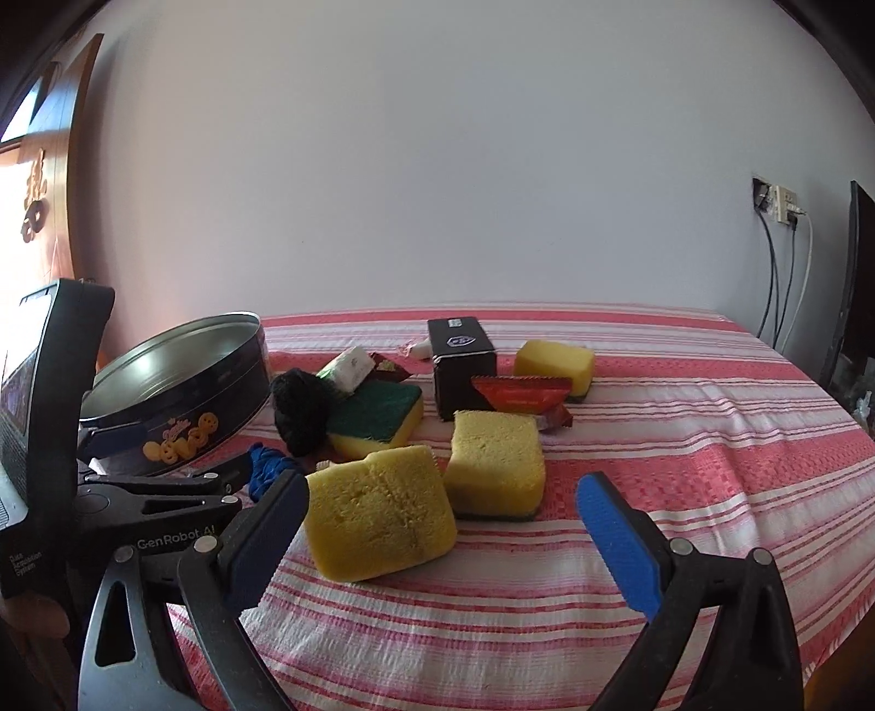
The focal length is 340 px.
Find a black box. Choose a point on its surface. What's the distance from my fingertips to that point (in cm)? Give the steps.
Where the fingertips would meet: pixel (443, 468), depth: about 12.9 cm
Black box: pixel (463, 351), depth: about 23.4 cm
Ahead = object depth - fingertip depth = 23.4 - 12.9 = 10.5 cm
Right of the fingertips: about 1.4 cm
Down from the fingertips: about -5.3 cm
Distance = sqrt(ahead^2 + right^2 + down^2) = sqrt(10.5^2 + 1.4^2 + (-5.3)^2) = 11.8 cm
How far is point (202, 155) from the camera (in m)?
0.446
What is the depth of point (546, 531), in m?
0.156
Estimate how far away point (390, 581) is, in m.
0.138
